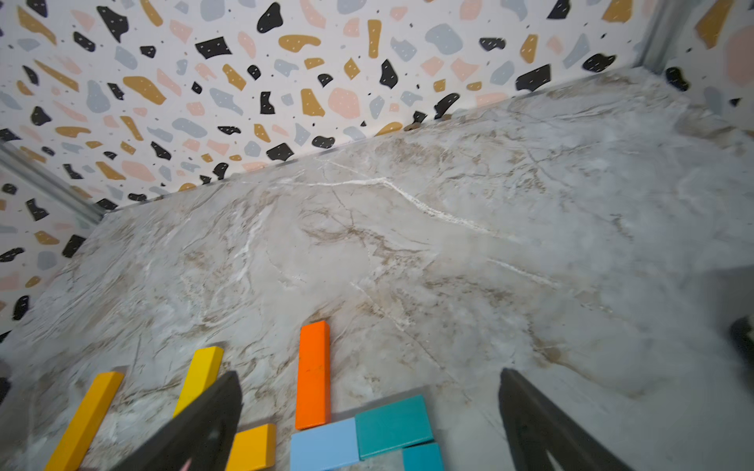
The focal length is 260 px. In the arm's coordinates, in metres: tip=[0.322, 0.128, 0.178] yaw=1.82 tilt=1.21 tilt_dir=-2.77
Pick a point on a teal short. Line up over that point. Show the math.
Teal short: pixel (393, 424)
Going straight down, the gripper lands at: (433, 440)
Gap right in the image ≈ -0.030 m
Gap up in the image ≈ 0.011 m
Image right, in the arm's axes = (cos(yaw), sin(yaw)) = (cos(1.82), sin(1.82)) = (-0.247, 0.969)
Image up, in the arm's axes = (-sin(yaw), cos(yaw)) = (-0.969, -0.247)
Move = gap right · image right + gap up · image up = -0.030 · (-0.247, 0.969) + 0.011 · (-0.969, -0.247) = (-0.003, -0.032) m
Goal = tip + move = (0.322, 0.128) + (-0.003, -0.032) = (0.319, 0.096) m
Distance to move = √((-0.003)² + (-0.032)²) = 0.032 m
Lined up before the move (within 0.02 m)? 0.032 ≥ 0.02, so no
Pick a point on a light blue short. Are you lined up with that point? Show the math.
Light blue short: pixel (324, 442)
Going straight down, the gripper lands at: (433, 440)
Gap right in the image ≈ -0.090 m
Gap up in the image ≈ 0.000 m
Image right, in the arm's axes = (cos(yaw), sin(yaw)) = (cos(1.82), sin(1.82)) = (-0.247, 0.969)
Image up, in the arm's axes = (-sin(yaw), cos(yaw)) = (-0.969, -0.247)
Move = gap right · image right + gap up · image up = -0.090 · (-0.247, 0.969) + 0.000 · (-0.969, -0.247) = (0.022, -0.087) m
Goal = tip + move = (0.322, 0.128) + (0.022, -0.087) = (0.344, 0.041) m
Distance to move = √(0.022² + (-0.087)²) = 0.090 m
Lined up (within 0.02 m)? 0.090 ≥ 0.02, so no
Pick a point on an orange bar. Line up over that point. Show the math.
Orange bar: pixel (313, 375)
Going straight down, the gripper lands at: (433, 440)
Gap right in the image ≈ -0.107 m
Gap up in the image ≈ 0.049 m
Image right, in the arm's axes = (cos(yaw), sin(yaw)) = (cos(1.82), sin(1.82)) = (-0.247, 0.969)
Image up, in the arm's axes = (-sin(yaw), cos(yaw)) = (-0.969, -0.247)
Move = gap right · image right + gap up · image up = -0.107 · (-0.247, 0.969) + 0.049 · (-0.969, -0.247) = (-0.021, -0.116) m
Goal = tip + move = (0.322, 0.128) + (-0.021, -0.116) = (0.301, 0.012) m
Distance to move = √((-0.021)² + (-0.116)²) = 0.118 m
Lined up before the move (within 0.02 m)? 0.118 ≥ 0.02, so no
